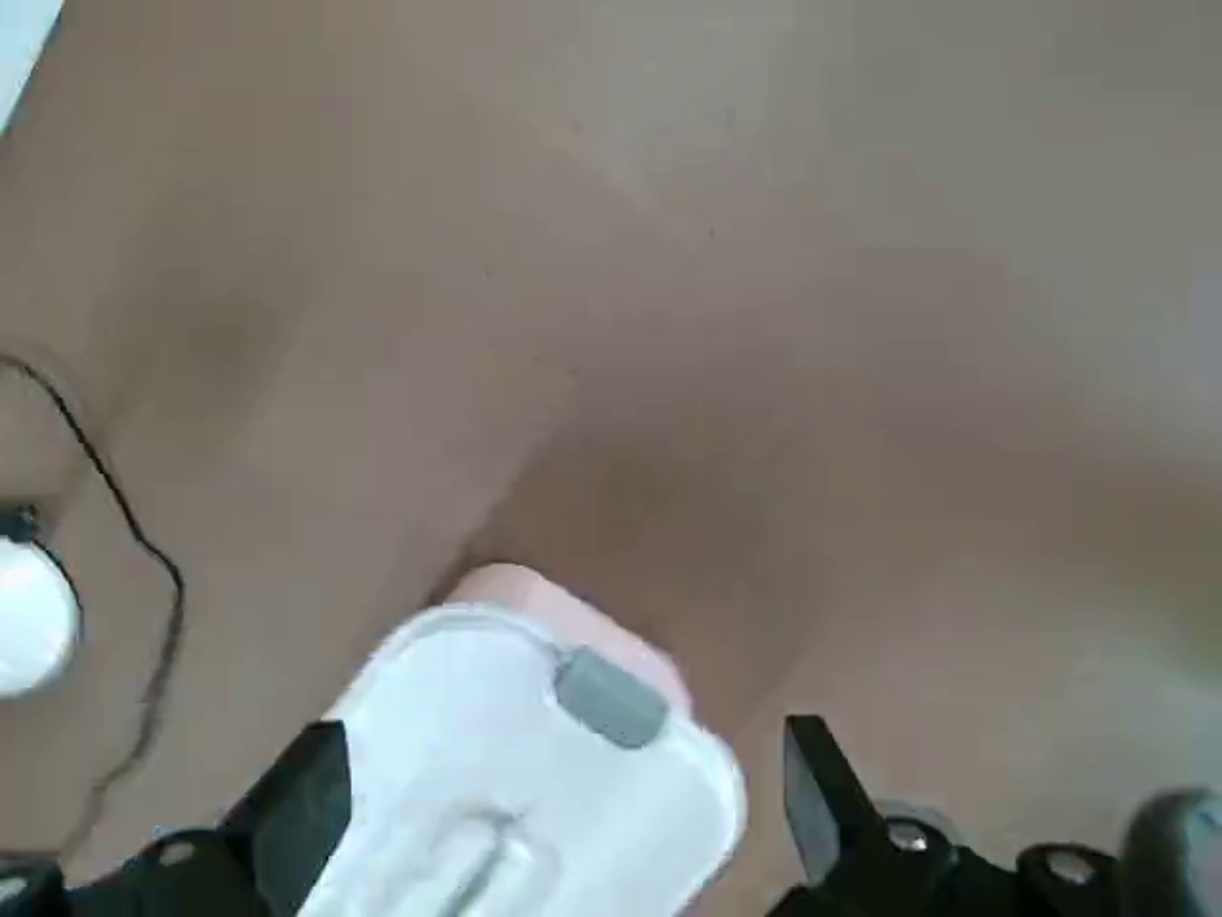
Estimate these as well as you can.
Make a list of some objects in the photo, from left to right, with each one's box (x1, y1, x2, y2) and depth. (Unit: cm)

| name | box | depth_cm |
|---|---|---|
| white round object | [0, 539, 80, 699] | 56.0 |
| white plastic container | [300, 604, 745, 917] | 41.1 |

